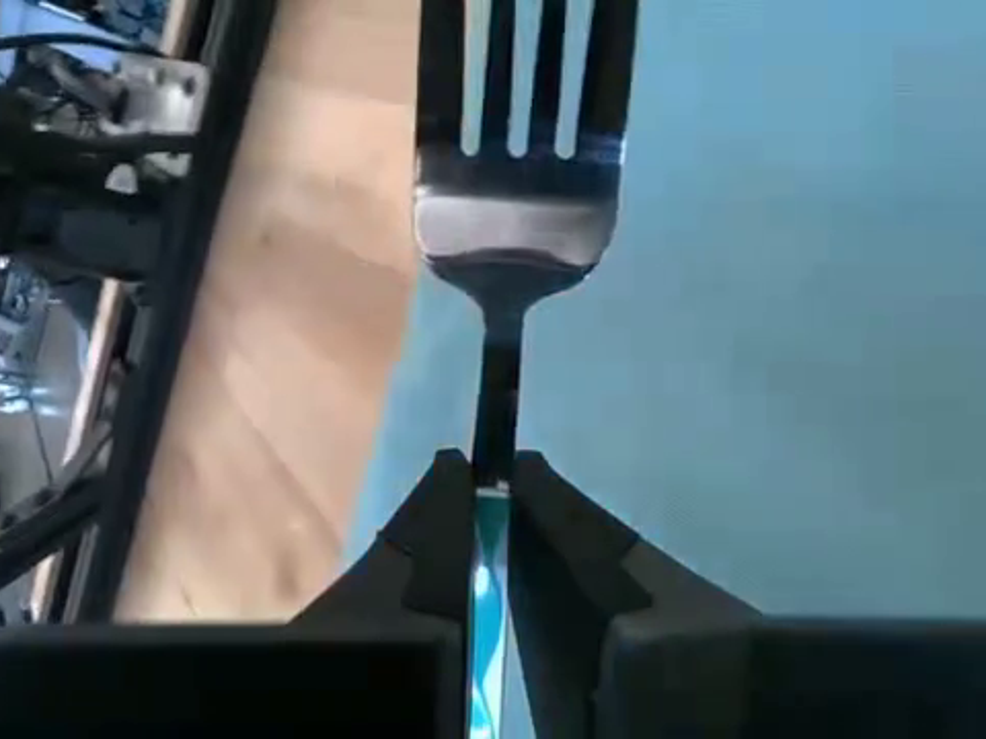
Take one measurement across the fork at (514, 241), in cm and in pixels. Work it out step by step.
Real size ≈ 2.5 cm
Opposite edges: (418, 237), (607, 246)
Apparent size = √((607 − 418)² + (246 − 237)²) = 189 px
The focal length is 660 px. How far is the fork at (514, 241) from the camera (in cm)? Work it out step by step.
Distance from the camera = focal length × real size / apparent size = 660 × 2.5 / 189 = 8.7 cm
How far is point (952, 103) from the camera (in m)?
0.098
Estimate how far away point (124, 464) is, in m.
0.363
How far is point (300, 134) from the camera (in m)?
0.262
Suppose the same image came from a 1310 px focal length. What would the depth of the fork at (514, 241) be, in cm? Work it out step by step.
Distance from the camera = focal length × real size / apparent size = 1310 × 2.5 / 189 = 17.3 cm
